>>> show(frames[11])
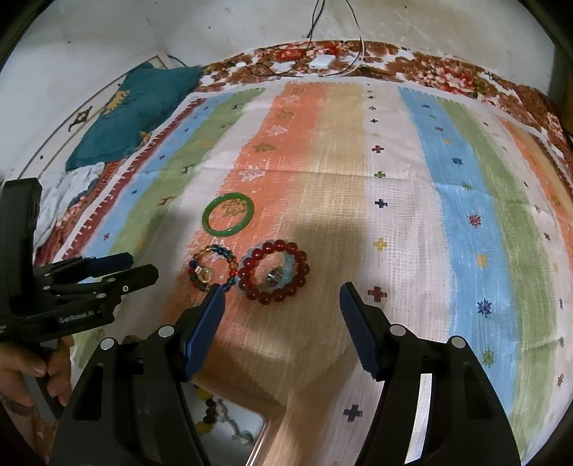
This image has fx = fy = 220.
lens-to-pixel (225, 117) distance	48.1 cm
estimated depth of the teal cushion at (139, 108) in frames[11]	53.5 cm
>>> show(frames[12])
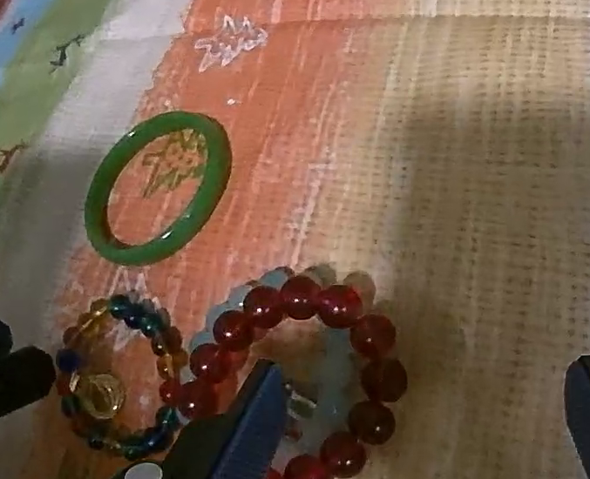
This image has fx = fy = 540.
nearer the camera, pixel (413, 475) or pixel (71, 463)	pixel (413, 475)
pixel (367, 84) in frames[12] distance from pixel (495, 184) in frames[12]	7.1 cm
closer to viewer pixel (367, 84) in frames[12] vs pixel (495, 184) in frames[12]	pixel (495, 184) in frames[12]
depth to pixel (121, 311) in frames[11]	22.3 cm
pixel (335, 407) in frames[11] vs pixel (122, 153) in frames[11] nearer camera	pixel (335, 407) in frames[11]
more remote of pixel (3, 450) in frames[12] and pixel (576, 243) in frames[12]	pixel (3, 450) in frames[12]
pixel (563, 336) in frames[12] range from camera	13.7 cm
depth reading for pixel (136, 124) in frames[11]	50.6 cm
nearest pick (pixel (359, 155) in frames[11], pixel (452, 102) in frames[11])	pixel (359, 155) in frames[11]
